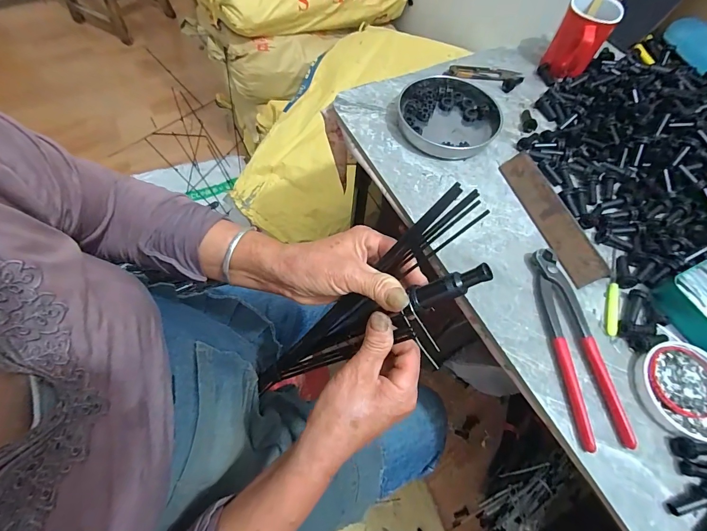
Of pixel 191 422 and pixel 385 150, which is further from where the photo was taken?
pixel 385 150

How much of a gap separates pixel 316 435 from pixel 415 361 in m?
0.096

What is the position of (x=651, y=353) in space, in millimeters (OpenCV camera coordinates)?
(305, 90, 357)

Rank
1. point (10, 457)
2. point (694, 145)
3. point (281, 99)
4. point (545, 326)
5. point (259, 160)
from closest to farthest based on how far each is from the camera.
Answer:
point (10, 457), point (545, 326), point (694, 145), point (259, 160), point (281, 99)

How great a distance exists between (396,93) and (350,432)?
0.477 m

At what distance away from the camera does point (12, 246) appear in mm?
204

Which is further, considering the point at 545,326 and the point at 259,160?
the point at 259,160

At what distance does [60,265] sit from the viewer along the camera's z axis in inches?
9.11

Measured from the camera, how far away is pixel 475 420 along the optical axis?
105.3cm

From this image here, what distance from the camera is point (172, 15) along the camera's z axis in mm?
2182

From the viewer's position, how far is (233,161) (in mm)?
1545

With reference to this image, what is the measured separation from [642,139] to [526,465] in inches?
35.80

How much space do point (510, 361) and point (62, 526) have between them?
35.7 cm

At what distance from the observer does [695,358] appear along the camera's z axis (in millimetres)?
355

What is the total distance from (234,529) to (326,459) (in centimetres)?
8.1

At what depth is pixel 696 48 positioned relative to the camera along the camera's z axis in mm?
579

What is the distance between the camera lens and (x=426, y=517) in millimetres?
941

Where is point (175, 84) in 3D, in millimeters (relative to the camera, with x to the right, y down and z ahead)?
(-919, -931, 1799)

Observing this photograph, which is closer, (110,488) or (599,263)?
(110,488)

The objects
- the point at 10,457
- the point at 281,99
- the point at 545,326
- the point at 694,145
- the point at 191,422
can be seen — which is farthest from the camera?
the point at 281,99

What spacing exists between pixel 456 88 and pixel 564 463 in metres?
1.041

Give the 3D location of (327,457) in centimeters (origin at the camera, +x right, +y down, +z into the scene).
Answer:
(-1.9, 14.0, 25.5)

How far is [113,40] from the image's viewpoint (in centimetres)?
201.1
